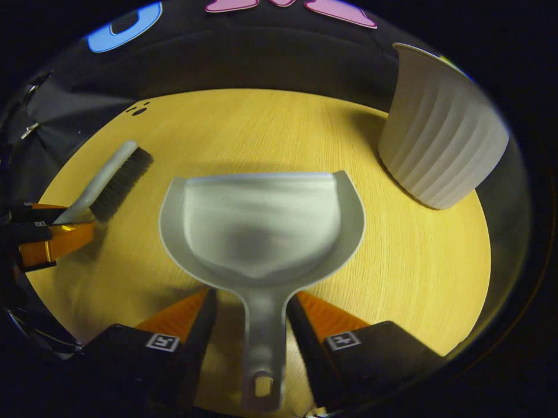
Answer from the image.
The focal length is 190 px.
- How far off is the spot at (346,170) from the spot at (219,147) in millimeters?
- 203 millimeters
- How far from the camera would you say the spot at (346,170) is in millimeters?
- 260 millimeters
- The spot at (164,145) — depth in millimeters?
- 285 millimeters
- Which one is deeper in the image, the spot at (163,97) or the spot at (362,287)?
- The spot at (163,97)
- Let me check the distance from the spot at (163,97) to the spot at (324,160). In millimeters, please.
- 611 millimeters
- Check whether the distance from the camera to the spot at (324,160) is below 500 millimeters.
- Yes
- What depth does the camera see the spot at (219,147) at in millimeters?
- 278 millimeters
